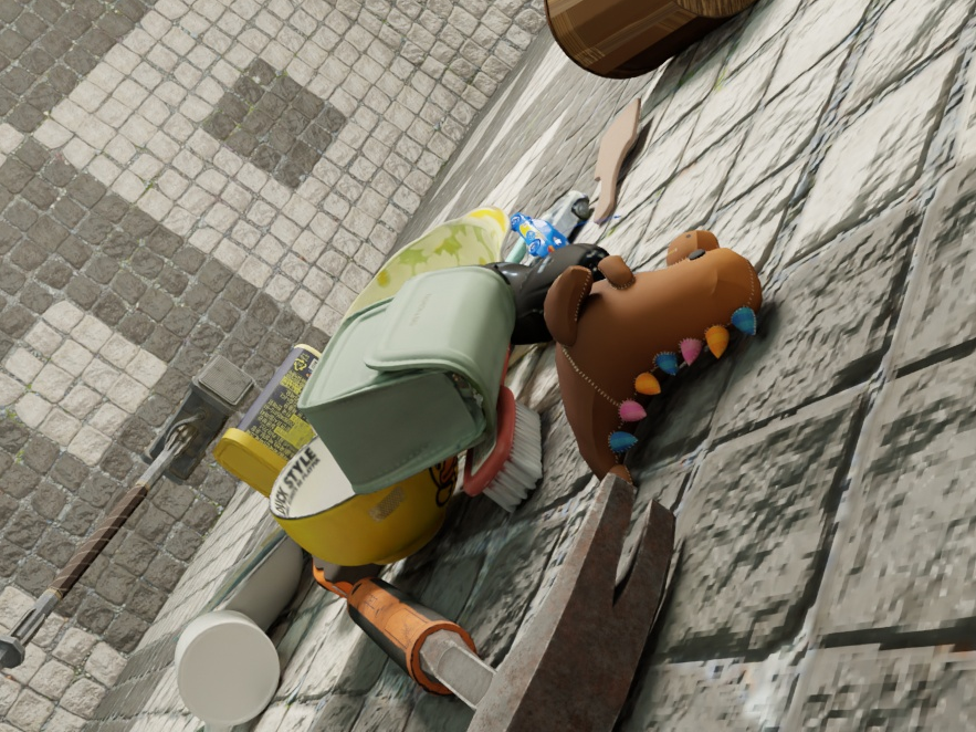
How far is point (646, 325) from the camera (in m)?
0.363
